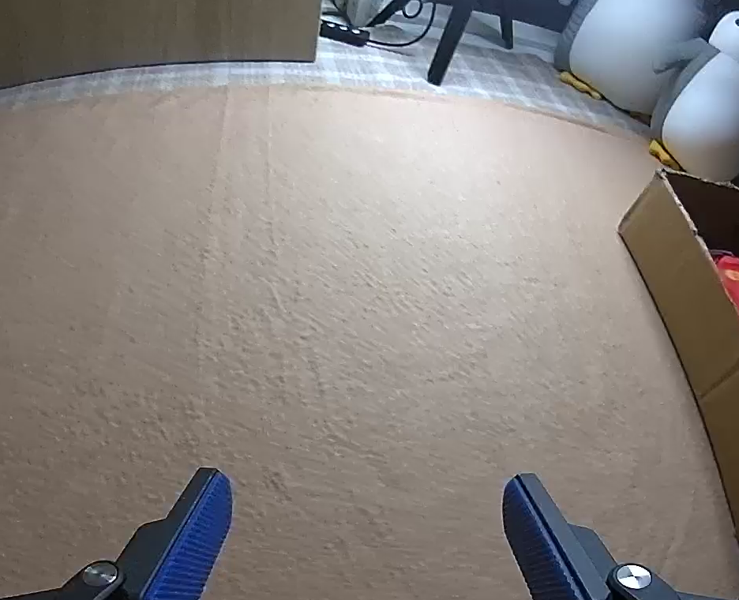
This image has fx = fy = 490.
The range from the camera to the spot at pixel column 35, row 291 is 0.23 meters.
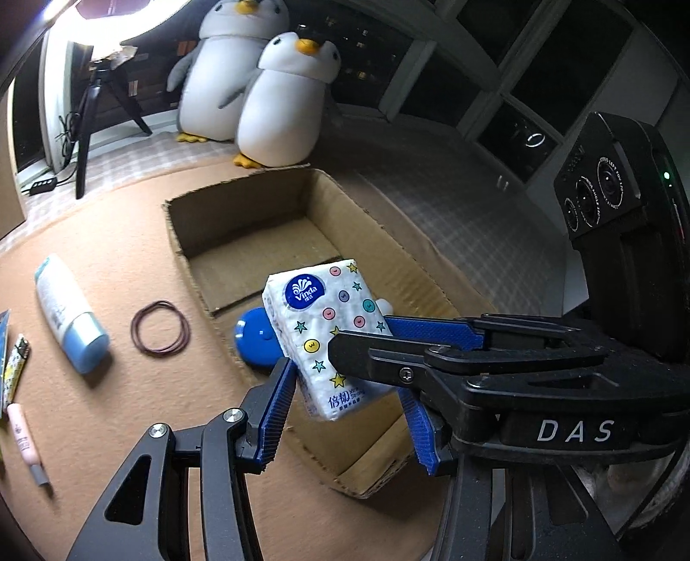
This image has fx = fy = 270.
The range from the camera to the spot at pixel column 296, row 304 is 0.11 meters.
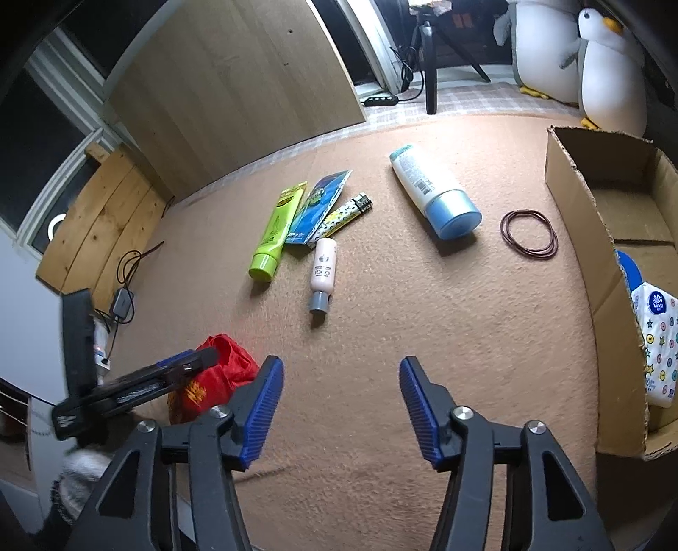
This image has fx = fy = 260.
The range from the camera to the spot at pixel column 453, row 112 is 0.30 meters.
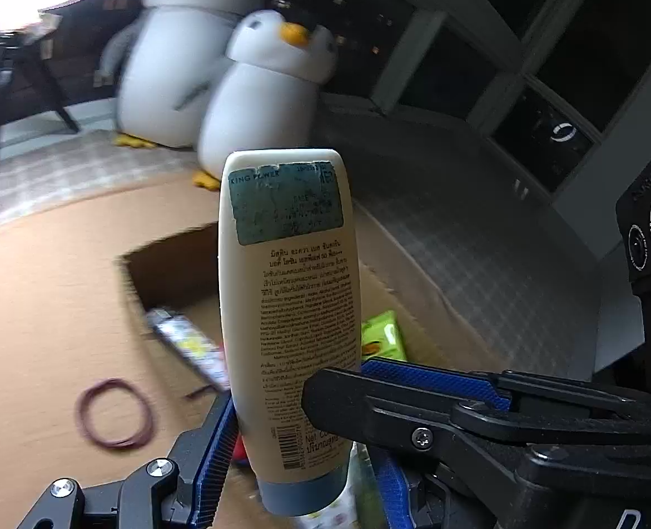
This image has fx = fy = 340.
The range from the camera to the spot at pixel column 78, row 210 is 0.27 meters.
